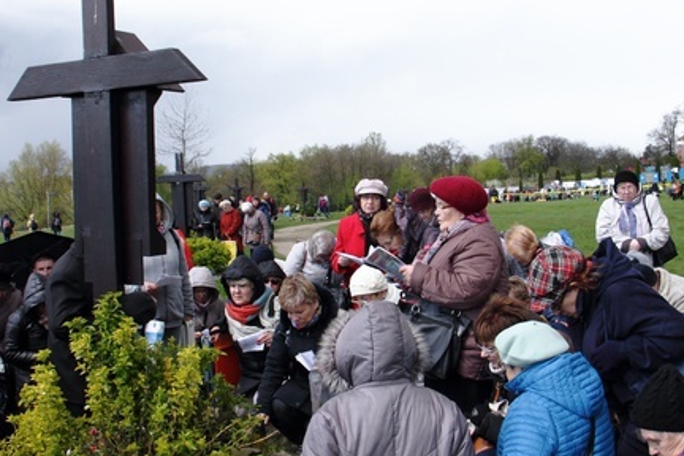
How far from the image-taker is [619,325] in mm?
4123

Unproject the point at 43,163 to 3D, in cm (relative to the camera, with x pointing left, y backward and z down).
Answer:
(2538, -6798, -545)

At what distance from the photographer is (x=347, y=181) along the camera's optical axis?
221 feet

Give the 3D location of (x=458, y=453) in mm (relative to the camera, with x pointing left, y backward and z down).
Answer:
(-457, -3117, 886)

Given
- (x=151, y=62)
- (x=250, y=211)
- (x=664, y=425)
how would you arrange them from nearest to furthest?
(x=664, y=425), (x=151, y=62), (x=250, y=211)

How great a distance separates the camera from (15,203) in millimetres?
66663

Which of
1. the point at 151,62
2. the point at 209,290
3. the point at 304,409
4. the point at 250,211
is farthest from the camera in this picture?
the point at 250,211

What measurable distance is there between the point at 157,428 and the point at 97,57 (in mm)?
2064

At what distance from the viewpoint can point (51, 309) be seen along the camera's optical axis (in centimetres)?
469

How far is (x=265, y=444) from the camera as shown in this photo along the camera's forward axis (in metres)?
4.44

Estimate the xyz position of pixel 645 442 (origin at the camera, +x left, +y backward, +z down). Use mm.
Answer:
(-1428, -3730, 1011)

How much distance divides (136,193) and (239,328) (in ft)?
7.84

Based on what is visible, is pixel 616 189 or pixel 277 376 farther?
pixel 616 189

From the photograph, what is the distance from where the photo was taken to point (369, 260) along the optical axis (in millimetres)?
5142

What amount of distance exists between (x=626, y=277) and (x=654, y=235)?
12.2ft

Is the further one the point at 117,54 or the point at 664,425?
the point at 117,54

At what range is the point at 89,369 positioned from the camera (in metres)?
4.01

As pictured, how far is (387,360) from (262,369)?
350 centimetres

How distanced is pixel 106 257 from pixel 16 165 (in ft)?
229

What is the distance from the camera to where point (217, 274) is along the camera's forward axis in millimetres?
16067

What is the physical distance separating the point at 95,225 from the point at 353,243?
3626 millimetres

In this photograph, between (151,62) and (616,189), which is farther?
(616,189)

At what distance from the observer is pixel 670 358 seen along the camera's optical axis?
394 centimetres
